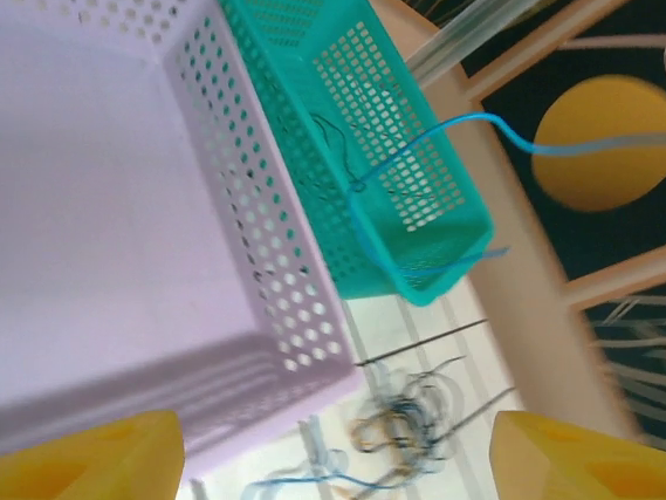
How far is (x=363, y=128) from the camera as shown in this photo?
23.13 inches

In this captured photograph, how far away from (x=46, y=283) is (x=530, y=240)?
0.623m

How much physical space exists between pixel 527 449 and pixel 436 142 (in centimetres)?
51.2

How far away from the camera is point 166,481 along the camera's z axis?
0.282ft

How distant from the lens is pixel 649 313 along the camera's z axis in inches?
23.37

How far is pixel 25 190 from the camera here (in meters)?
0.284

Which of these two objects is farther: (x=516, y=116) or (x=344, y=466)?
(x=516, y=116)

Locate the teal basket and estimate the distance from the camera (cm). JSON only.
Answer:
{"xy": [427, 214], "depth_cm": 57.6}

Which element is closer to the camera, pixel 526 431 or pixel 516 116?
pixel 526 431

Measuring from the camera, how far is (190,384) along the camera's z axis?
1.007 feet

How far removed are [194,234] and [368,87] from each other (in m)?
0.321

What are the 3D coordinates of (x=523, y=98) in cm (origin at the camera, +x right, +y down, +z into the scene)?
(28.3, -22.4, 69.1)

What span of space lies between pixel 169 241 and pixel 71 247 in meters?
0.069

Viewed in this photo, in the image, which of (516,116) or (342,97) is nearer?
(342,97)

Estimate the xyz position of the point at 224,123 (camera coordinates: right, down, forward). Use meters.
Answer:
(-0.088, -0.102, 0.375)

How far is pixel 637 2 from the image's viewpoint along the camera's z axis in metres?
0.599

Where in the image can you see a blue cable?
(483, 118)

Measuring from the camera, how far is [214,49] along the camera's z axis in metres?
0.374

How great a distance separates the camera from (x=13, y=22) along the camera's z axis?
32.3 centimetres
